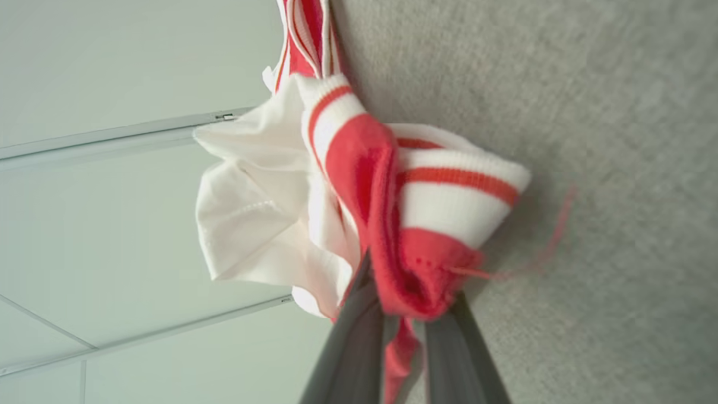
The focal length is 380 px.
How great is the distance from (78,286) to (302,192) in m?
0.99

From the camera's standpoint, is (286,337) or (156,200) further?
(286,337)

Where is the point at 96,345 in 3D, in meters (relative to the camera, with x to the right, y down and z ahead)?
(-0.739, 0.405, 1.104)

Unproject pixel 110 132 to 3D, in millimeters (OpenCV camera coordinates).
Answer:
(-415, -117, 658)

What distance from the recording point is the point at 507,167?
71 mm

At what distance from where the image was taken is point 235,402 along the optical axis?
3.604ft

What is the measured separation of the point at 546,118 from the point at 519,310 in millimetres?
53

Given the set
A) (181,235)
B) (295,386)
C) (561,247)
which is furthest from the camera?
(295,386)

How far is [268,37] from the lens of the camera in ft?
2.25

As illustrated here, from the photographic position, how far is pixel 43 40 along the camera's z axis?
0.56m

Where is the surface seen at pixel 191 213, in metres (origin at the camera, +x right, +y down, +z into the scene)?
(-0.362, 0.025, 0.847)

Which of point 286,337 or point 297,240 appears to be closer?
point 297,240

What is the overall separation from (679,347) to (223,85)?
76.5 centimetres

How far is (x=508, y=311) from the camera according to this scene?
99mm

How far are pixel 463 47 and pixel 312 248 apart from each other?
91 millimetres

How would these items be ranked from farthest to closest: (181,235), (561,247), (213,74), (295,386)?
1. (295,386)
2. (181,235)
3. (213,74)
4. (561,247)

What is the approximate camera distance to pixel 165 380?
110.3 cm

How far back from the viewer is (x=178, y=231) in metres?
0.88

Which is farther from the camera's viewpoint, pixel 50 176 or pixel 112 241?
pixel 112 241

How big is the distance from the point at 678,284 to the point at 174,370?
1.30 metres

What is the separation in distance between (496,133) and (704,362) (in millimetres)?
54

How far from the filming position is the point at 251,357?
1169mm

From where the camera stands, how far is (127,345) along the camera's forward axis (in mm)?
1137
